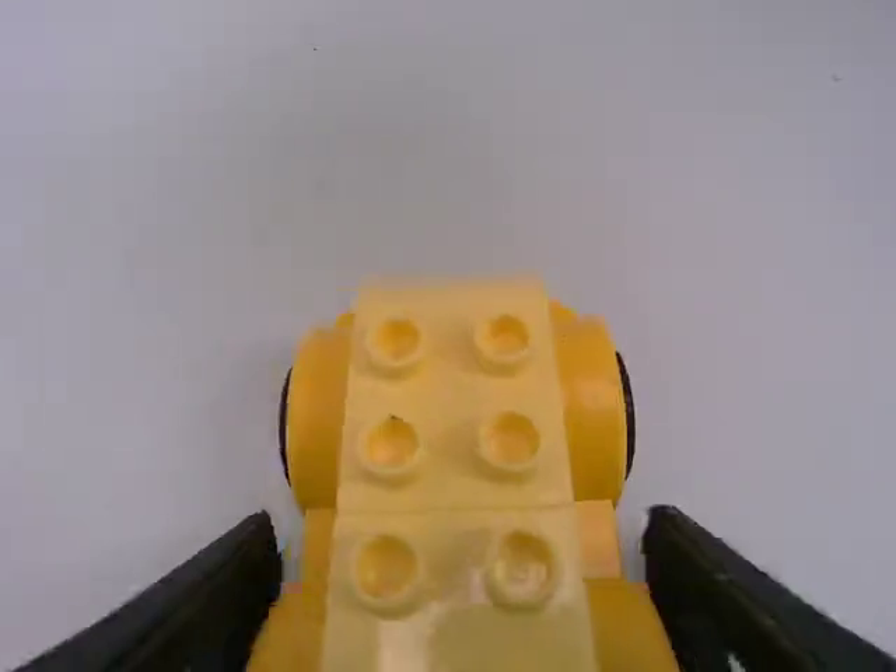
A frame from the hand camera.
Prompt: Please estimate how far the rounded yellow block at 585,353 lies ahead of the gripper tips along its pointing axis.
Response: It's 0.5 inches.

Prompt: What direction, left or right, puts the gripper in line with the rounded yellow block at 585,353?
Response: Right for the rounded yellow block at 585,353.

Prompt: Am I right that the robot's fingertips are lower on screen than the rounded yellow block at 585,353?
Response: Yes.

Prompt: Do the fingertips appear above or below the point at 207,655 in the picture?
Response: In the picture, the fingertips are above the point at 207,655.

